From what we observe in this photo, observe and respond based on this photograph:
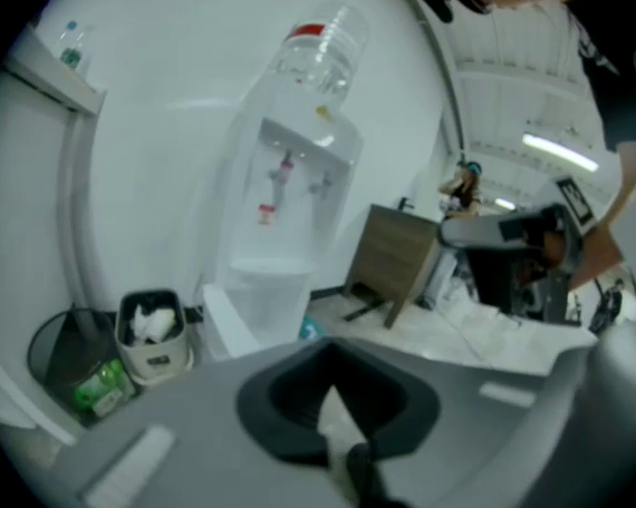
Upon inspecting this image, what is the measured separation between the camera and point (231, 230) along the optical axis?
308mm

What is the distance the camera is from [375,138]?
34.93 inches

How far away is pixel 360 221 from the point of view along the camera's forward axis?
3.649 ft

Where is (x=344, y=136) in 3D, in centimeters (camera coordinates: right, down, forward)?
(6.0, -29.0, 36.0)

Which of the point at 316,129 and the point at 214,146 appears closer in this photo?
the point at 316,129

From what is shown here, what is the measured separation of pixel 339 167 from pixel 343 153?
3.9cm

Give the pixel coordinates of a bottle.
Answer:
(324, 49)

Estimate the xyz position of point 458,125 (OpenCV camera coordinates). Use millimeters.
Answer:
(2319, -2216, 1871)

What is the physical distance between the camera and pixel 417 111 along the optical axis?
1057 millimetres

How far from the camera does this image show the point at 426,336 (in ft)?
3.367

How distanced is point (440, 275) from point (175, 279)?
198.1 cm

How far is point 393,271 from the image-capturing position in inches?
39.67

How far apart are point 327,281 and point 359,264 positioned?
0.271 meters

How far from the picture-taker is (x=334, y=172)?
413mm

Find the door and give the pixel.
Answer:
(227,325)

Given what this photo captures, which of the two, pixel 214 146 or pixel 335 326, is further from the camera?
pixel 335 326

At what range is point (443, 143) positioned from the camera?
2.170 metres

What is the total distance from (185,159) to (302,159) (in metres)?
0.411

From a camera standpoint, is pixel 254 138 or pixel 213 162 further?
pixel 213 162
